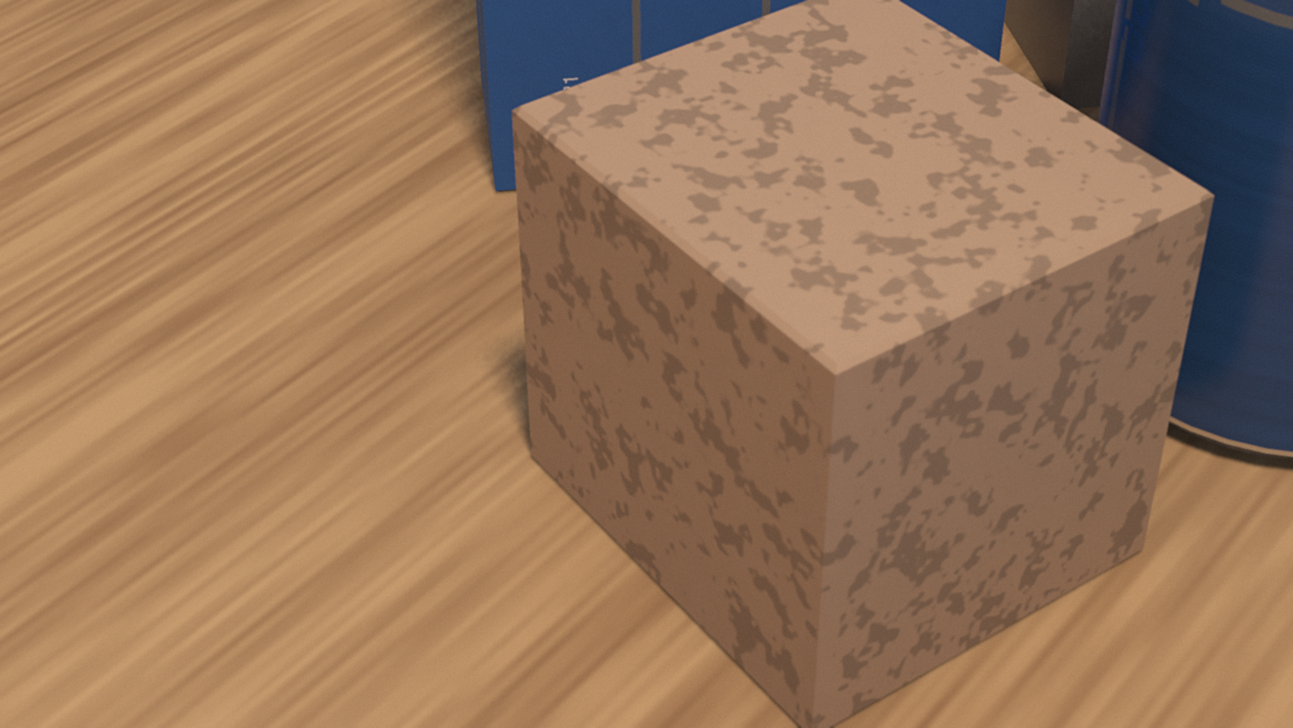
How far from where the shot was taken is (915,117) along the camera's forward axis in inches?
10.63

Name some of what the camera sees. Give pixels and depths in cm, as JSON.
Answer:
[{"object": "box", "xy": [850, 337], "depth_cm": 23.4}]

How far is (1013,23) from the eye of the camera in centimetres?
40.8

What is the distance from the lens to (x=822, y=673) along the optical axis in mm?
262

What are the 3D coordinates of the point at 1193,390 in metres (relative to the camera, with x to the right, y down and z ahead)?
(0.081, 0.004, 0.306)

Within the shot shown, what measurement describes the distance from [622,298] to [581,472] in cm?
4.0

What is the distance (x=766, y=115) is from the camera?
0.271 metres

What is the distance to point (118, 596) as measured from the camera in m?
0.291

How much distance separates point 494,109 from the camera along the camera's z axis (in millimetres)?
356

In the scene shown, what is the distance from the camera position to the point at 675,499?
276 mm

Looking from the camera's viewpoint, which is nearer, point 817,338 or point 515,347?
point 817,338

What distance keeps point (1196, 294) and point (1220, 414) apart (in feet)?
0.067

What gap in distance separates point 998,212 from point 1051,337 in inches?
0.66

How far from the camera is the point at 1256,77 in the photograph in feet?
0.893

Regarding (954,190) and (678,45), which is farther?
(678,45)

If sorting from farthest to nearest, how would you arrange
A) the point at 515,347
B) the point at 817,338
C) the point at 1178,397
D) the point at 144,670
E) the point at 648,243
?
1. the point at 515,347
2. the point at 1178,397
3. the point at 144,670
4. the point at 648,243
5. the point at 817,338

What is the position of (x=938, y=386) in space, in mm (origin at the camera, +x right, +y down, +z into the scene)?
(34, 3, 243)

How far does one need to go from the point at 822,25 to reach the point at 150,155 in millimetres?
146
